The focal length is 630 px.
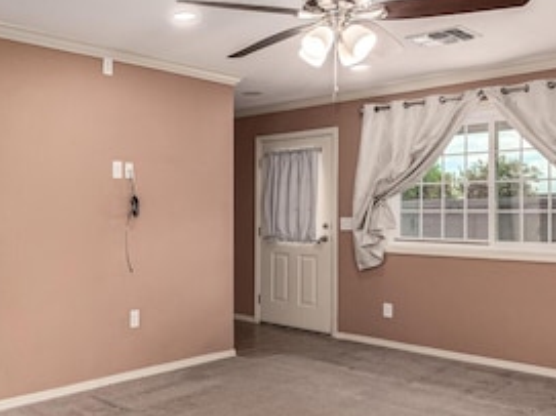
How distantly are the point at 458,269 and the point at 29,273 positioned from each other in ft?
11.9

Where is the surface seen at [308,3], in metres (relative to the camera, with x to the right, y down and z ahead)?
(0.12, -0.94, 3.00)

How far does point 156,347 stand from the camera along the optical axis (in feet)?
15.5

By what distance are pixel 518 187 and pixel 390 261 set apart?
3.96 ft

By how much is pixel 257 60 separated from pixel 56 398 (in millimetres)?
2885

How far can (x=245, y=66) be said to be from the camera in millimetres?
5087

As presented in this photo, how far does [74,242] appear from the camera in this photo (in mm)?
4102

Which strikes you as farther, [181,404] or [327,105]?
[327,105]

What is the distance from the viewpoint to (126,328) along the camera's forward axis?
4.47 metres

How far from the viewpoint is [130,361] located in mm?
4488

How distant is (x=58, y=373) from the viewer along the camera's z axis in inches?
156

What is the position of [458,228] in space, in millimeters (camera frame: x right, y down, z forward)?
(1488, 185, 5869)

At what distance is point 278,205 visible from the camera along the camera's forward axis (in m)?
6.87

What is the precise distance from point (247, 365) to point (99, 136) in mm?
2193

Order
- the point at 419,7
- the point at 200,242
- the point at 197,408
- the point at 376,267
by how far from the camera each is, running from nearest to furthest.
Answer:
1. the point at 419,7
2. the point at 197,408
3. the point at 200,242
4. the point at 376,267

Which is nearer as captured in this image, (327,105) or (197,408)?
(197,408)

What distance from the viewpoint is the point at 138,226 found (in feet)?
15.0

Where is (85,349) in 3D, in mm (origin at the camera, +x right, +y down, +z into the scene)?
(-1340, 988, 4153)

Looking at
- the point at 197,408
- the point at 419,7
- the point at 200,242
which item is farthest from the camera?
the point at 200,242

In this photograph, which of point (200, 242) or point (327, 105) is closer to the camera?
point (200, 242)

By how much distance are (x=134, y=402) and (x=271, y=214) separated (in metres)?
3.35

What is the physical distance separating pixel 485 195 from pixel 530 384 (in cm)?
157

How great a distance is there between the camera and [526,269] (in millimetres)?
5444
